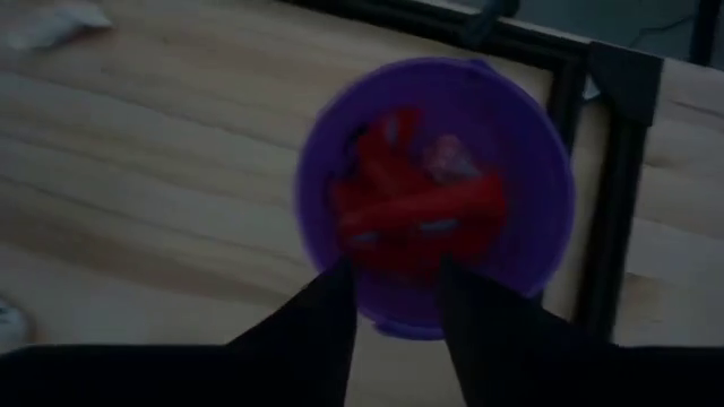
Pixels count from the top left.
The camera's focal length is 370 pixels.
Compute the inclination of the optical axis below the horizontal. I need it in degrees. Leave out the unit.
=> 80
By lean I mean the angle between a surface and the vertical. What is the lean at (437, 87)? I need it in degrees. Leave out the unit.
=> 13
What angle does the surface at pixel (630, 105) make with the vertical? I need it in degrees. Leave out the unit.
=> 88
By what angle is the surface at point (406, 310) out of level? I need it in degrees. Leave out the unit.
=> 64
